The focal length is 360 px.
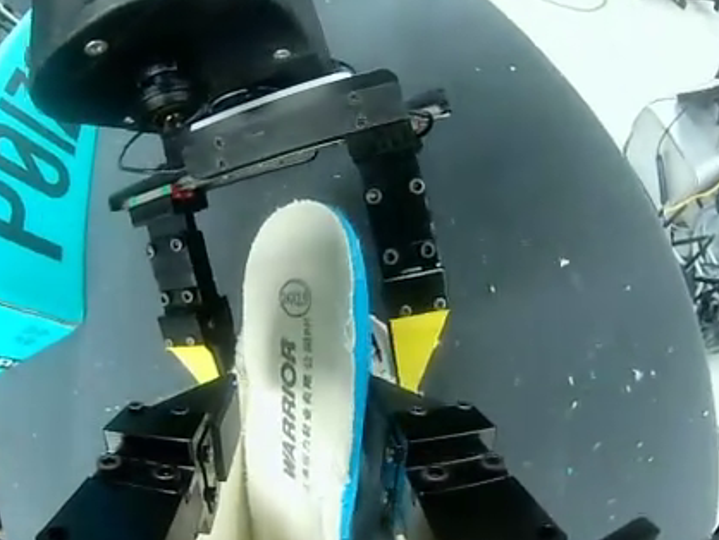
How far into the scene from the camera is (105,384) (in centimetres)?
20.2

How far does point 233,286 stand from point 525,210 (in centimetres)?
16.3

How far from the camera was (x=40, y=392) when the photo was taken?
0.724 ft

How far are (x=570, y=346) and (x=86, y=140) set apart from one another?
434 mm

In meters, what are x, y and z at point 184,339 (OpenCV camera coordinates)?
(-0.067, 0.028, 0.129)

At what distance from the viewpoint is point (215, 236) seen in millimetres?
210

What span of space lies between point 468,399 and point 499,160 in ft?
0.394

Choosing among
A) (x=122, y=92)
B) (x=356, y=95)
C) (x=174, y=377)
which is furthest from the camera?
(x=174, y=377)

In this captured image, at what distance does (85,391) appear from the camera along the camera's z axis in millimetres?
206

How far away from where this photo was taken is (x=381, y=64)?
21.7 centimetres

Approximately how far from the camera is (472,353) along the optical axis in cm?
15.6

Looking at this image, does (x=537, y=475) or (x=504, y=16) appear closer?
(x=537, y=475)

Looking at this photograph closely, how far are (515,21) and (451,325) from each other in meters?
0.222

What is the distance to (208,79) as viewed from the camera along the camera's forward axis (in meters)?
0.074

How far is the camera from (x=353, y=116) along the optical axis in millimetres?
100

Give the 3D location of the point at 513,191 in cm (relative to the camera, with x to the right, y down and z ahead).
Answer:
(8.0, -3.8, 17.1)

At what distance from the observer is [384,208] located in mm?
113

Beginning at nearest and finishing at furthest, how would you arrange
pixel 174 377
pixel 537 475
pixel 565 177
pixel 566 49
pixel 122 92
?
pixel 122 92
pixel 537 475
pixel 565 177
pixel 174 377
pixel 566 49

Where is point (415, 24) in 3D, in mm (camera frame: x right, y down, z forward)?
(48, -179, 222)

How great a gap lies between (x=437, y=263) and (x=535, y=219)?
8.4cm

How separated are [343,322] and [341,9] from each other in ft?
0.893

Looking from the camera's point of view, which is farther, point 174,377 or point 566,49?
point 566,49
